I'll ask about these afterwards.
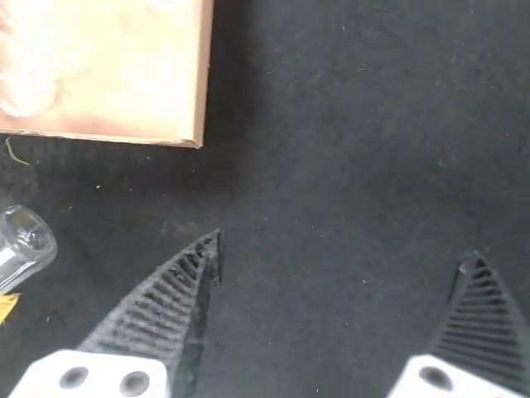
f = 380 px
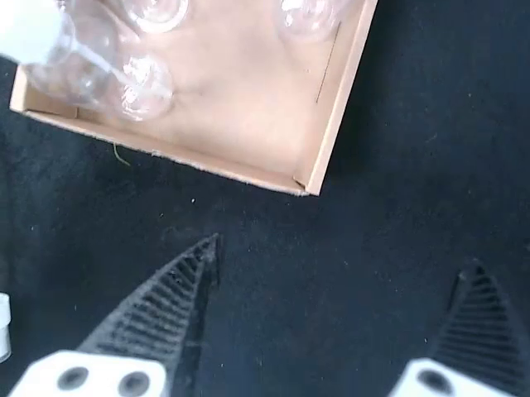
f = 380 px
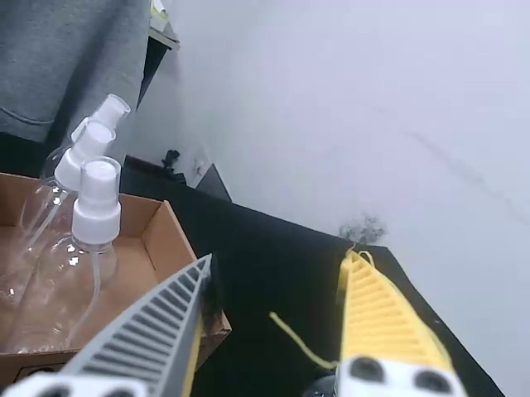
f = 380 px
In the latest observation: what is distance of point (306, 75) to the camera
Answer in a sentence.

Along the camera's viewing axis, point (306, 75) is 48.7 inches out.

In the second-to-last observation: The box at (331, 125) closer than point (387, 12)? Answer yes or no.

Yes.

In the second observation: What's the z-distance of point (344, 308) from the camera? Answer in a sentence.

The distance between the lens and point (344, 308) is 9.8 inches.

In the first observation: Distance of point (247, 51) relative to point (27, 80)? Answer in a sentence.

As the crow flies, point (27, 80) to point (247, 51) is 5.4 inches.

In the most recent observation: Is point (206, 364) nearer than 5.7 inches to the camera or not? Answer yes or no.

No.

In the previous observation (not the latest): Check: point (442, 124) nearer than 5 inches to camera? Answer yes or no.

No.

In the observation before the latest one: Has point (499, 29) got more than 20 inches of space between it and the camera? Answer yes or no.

No.

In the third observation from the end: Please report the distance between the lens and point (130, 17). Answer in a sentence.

The depth at point (130, 17) is 9.1 inches.

